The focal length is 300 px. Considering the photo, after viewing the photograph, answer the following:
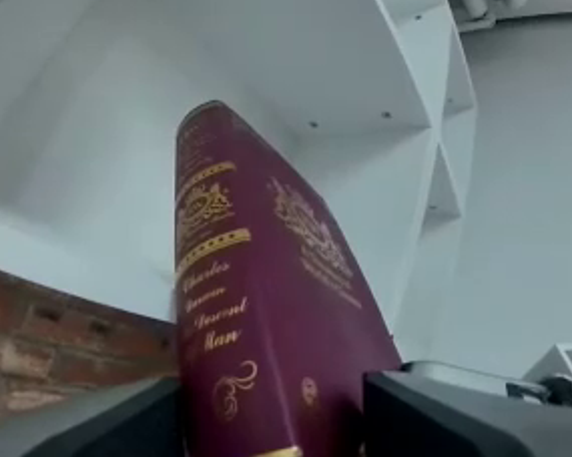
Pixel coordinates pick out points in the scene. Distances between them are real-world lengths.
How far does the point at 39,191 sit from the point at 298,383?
309mm

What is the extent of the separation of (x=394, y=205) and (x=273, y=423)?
33.9 centimetres

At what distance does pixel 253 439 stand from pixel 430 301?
567mm

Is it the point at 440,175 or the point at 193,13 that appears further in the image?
the point at 440,175

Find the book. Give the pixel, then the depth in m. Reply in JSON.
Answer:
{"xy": [265, 313], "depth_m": 0.106}

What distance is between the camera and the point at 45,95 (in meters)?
0.24

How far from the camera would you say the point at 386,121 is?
1.353 ft

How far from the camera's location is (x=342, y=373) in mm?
114

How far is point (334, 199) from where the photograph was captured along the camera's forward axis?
0.44 meters

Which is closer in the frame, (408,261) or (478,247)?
(408,261)

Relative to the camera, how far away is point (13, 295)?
284mm

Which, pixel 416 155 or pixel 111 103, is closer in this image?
pixel 111 103

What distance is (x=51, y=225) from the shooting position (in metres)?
0.26

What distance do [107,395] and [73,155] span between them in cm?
28.7

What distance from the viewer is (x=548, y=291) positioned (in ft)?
2.20

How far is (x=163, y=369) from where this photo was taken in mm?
451

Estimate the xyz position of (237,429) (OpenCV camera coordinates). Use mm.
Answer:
(-15, 67, 89)

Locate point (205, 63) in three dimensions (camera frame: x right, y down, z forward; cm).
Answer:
(-10.9, -23.0, 37.8)
